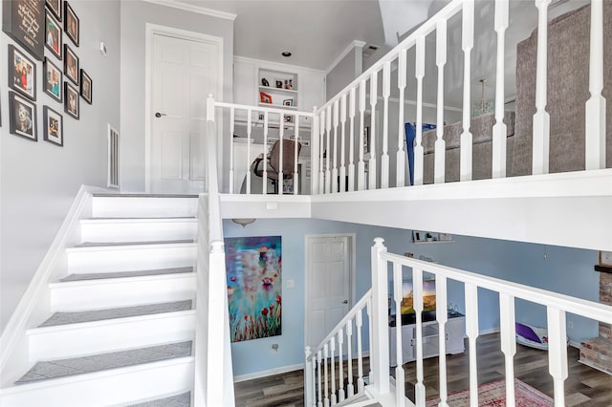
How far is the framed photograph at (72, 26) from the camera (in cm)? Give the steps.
Opposite edges: (65, 0), (77, 47)
True size: about 33.0 cm
Apparent size = sqrt((77 - 65)^2 + (47 - 0)^2) = 49 px
Focal length: about 290 px
Distance = focal length * true size / apparent size = 290 * 33.0 / 49 = 195.3 cm
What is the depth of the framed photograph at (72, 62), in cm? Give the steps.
Opposite edges: (65, 44), (78, 85)
True size: about 30.0 cm
Apparent size = sqrt((78 - 65)^2 + (85 - 44)^2) = 43 px
Distance = focal length * true size / apparent size = 290 * 30.0 / 43 = 202.3 cm
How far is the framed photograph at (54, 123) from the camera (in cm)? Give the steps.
Opposite edges: (43, 105), (63, 146)
True size: about 27.0 cm
Apparent size = sqrt((63 - 43)^2 + (146 - 105)^2) = 46 px
Distance = focal length * true size / apparent size = 290 * 27.0 / 46 = 170.2 cm
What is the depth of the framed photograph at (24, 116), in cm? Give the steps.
Opposite edges: (9, 91), (36, 141)
True size: about 28.0 cm
Apparent size = sqrt((36 - 9)^2 + (141 - 91)^2) = 57 px
Distance = focal length * true size / apparent size = 290 * 28.0 / 57 = 142.5 cm
